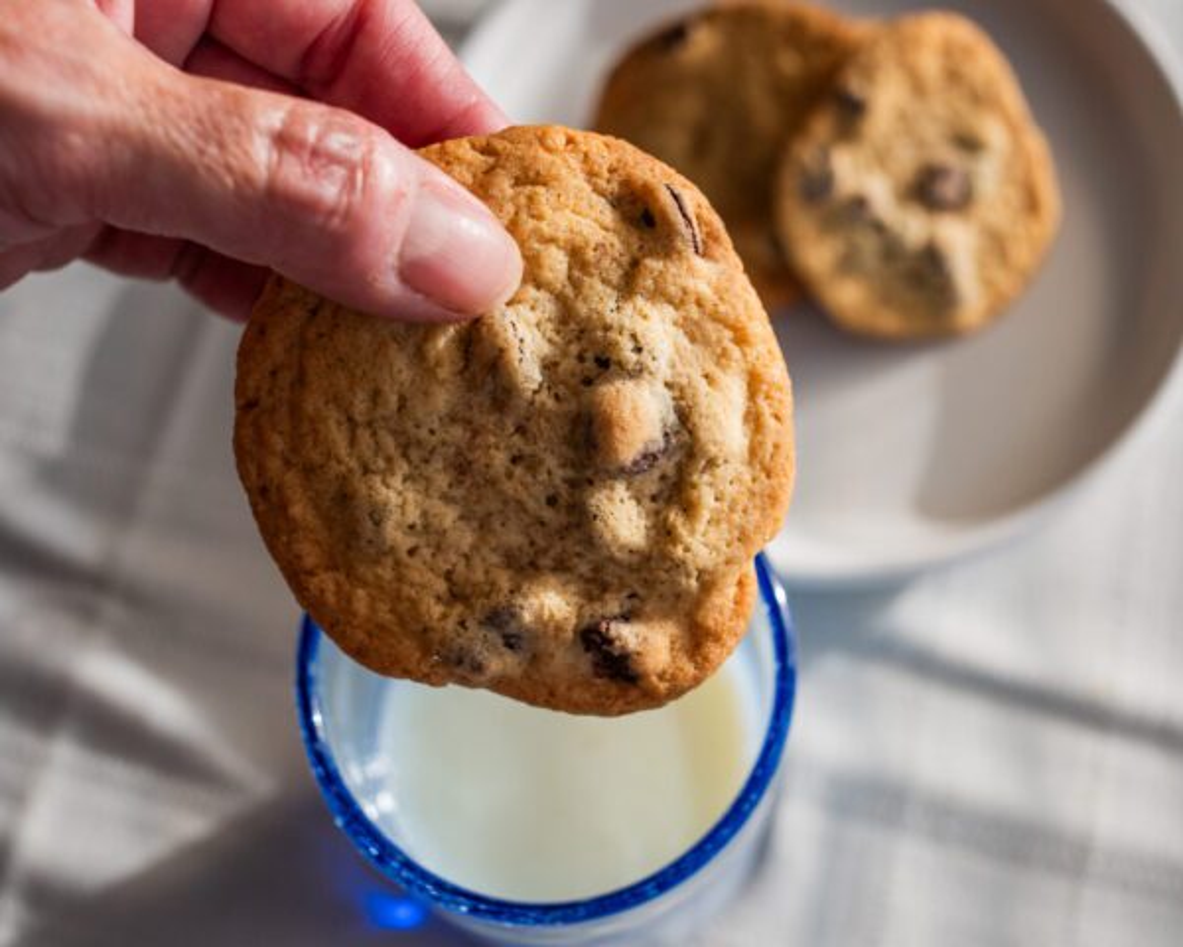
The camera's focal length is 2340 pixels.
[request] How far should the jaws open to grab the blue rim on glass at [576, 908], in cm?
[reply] 7.5 centimetres wide.
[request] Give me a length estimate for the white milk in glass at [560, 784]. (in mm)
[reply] I'd say 68 millimetres.
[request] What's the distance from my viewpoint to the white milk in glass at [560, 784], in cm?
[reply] Approximately 44.0 centimetres.
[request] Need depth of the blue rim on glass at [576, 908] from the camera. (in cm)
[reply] 39.0 centimetres, roughly.
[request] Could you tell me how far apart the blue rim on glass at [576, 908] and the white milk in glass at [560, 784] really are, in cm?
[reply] Straight line: 5.2 centimetres.
